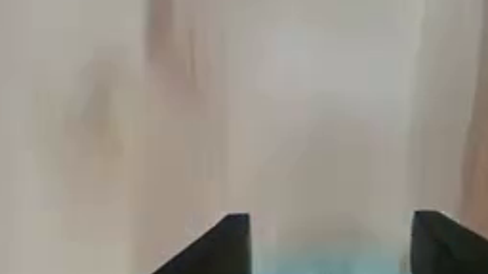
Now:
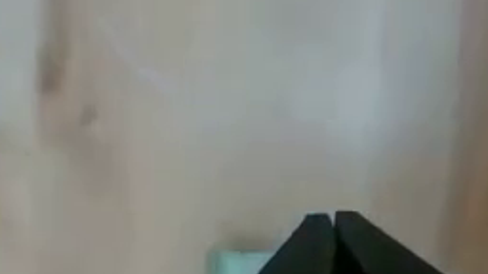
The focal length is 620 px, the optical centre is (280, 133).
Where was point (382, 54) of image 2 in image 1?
[427, 2]
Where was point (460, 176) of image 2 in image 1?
[484, 91]
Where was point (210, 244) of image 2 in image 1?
[290, 150]
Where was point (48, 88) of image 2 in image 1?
[156, 38]
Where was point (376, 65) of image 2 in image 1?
[423, 10]
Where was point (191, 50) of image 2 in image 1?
[277, 0]
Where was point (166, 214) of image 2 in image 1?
[255, 128]
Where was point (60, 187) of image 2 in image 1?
[164, 110]
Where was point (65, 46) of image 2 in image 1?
out of view
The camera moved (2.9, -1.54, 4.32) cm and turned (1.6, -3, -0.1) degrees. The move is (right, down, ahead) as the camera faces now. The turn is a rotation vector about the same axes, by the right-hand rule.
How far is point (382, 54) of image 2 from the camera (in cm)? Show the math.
In image 1: (427, 2)
Lens distortion: small
With the camera's turn undone = (427, 2) rotated by (-1.6, 3, 0.1) degrees = (461, 19)
Shift in x = 461 - 382 = 79 px
Pixels from centre = 461 - 280 = 181 px
Depth = (focal length * move right - pixels from centre * move ahead) / shift = (620 * 2.9 - 181 * 4.32) / 79 = (1798 - 781.92) / 79 = 1016.08 / 79 = 12.9 cm
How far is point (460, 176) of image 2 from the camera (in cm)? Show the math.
In image 1: (484, 91)
Lens distortion: small
With the camera's turn undone = (484, 91) rotated by (-1.6, 3, 0.1) degrees = (520, 108)
Shift in y = 108 - 176 = -68 px
Pixels from centre = 108 - 133 = -25 px
Depth = (focal length * move down - pixels from centre * move ahead) / shift = (620 * (-1.54) - (-25) * 4.32) / (-68) = (-954.8 - (-108)) / (-68) = -846.8 / (-68) = 12.5 cm
